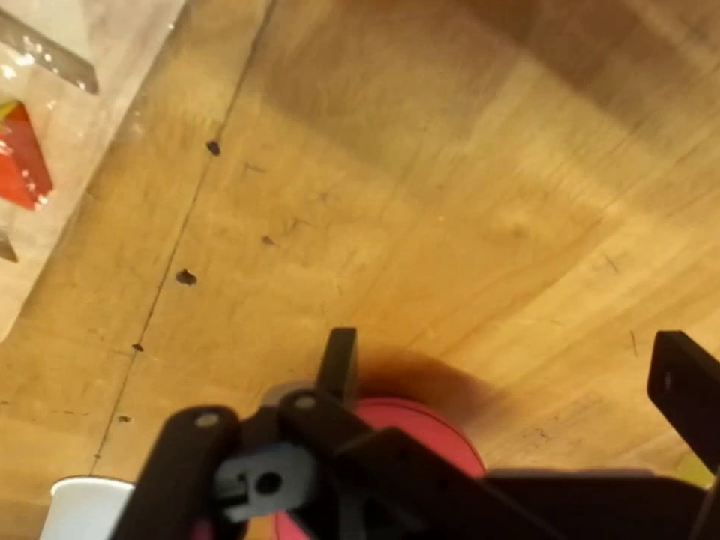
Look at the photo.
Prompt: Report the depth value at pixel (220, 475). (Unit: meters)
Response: ~0.100 meters

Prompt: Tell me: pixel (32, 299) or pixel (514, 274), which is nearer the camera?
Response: pixel (514, 274)

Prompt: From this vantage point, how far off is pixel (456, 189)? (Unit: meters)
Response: ~0.208 meters

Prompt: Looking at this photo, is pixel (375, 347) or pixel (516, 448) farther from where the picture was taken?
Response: pixel (516, 448)

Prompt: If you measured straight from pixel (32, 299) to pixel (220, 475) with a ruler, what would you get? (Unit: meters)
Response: ~0.224 meters

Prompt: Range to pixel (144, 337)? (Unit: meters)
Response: ~0.296 meters

